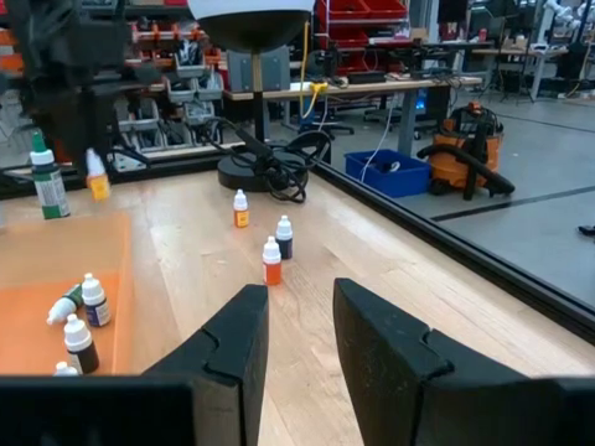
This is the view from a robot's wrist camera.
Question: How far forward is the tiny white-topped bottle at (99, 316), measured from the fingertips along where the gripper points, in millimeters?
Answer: Roughly 200 millimeters ahead of the tips.

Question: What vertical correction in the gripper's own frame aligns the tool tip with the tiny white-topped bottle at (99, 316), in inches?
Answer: The up/down move of the end effector in its own frame that lines it up with the tiny white-topped bottle at (99, 316) is 5.5 inches down.

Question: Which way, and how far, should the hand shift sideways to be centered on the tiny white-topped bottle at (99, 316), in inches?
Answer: 6.0 inches left to line up with the tiny white-topped bottle at (99, 316).

